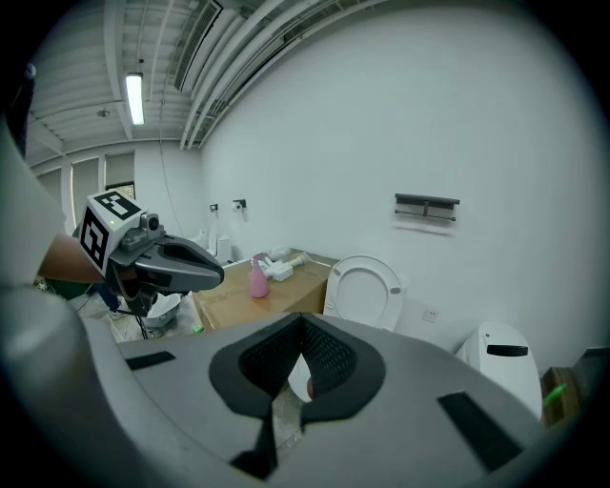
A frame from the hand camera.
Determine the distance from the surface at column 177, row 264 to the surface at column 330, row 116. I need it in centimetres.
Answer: 113.7 cm
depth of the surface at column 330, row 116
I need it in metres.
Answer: 0.789 m
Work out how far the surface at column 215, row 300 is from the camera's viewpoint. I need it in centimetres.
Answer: 59.4 cm
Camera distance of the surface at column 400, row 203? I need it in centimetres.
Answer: 67.5 cm
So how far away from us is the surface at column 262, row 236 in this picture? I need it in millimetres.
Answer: 1603 mm
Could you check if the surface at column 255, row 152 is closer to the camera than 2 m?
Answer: Yes
